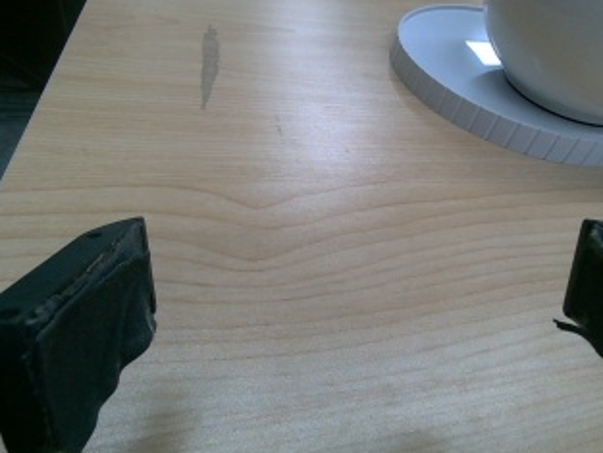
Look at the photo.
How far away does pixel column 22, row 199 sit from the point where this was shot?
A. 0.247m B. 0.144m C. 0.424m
B
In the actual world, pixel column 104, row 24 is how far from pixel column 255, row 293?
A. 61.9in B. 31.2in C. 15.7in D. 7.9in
D
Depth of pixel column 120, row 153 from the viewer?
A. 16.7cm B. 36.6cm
A
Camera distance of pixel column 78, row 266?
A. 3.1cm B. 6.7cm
B
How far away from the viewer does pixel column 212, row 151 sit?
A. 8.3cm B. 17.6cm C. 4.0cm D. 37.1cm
B
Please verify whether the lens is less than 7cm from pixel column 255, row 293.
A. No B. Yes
A
